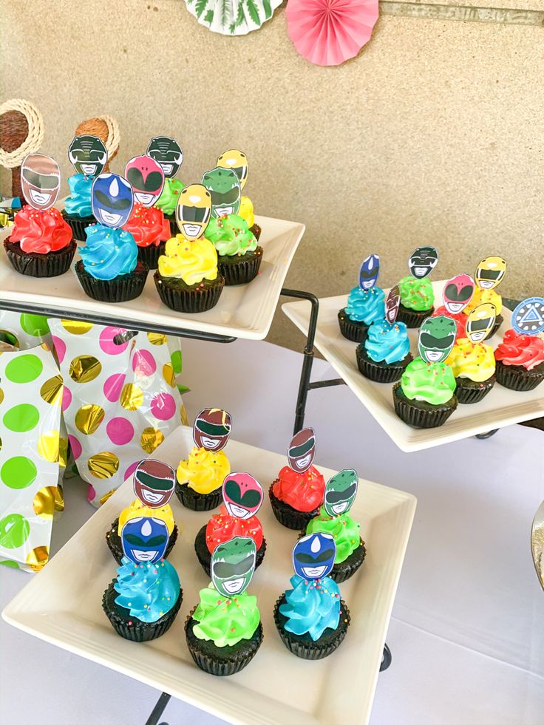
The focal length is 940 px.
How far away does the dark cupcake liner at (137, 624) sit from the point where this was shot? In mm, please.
787 mm.
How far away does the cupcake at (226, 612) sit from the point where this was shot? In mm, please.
782 mm.
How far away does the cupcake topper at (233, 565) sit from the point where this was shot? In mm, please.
759 mm.
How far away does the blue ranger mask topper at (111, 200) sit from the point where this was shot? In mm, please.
804 mm.
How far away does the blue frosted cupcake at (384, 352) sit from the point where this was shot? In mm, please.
1017 mm.
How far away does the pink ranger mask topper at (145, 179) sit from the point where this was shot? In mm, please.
854 mm.
